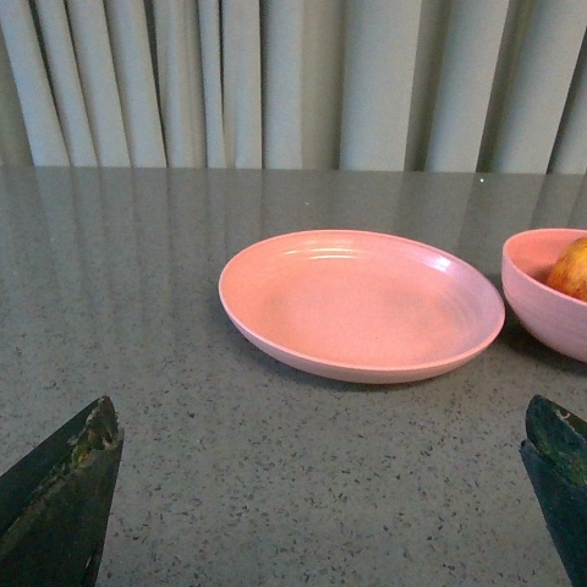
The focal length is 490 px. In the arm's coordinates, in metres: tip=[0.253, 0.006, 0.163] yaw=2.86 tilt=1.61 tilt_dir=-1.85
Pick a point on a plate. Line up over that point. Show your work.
Plate: pixel (361, 307)
Where the gripper would land: below the image
Offset right in the image ≈ 0.063 m
Offset up in the image ≈ 0.238 m
Image right, in the arm's axes = (cos(yaw), sin(yaw)) = (cos(2.86), sin(2.86)) = (-0.961, 0.278)
Image up, in the arm's axes = (-sin(yaw), cos(yaw)) = (-0.278, -0.961)
Move = offset right × image right + offset up × image up = 0.063 × (-0.961, 0.278) + 0.238 × (-0.278, -0.961) = (-0.127, -0.211) m
Target = tip + move = (0.253, 0.006) + (-0.127, -0.211) = (0.126, -0.205) m
Distance to move = √((-0.127)² + (-0.211)²) = 0.246 m
Lined up to begin with (within 0.02 m)? 0.246 ≥ 0.02, so no
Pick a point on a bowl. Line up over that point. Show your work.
Bowl: pixel (581, 328)
Where the gripper would land: below the image
Offset right in the image ≈ 0.170 m
Offset up in the image ≈ 0.154 m
Image right, in the arm's axes = (cos(yaw), sin(yaw)) = (cos(2.86), sin(2.86)) = (-0.961, 0.278)
Image up, in the arm's axes = (-sin(yaw), cos(yaw)) = (-0.278, -0.961)
Move = offset right × image right + offset up × image up = 0.170 × (-0.961, 0.278) + 0.154 × (-0.278, -0.961) = (-0.206, -0.101) m
Target = tip + move = (0.253, 0.006) + (-0.206, -0.101) = (0.047, -0.095) m
Distance to move = √((-0.206)² + (-0.101)²) = 0.229 m
Lined up to begin with (within 0.02 m)? 0.229 ≥ 0.02, so no
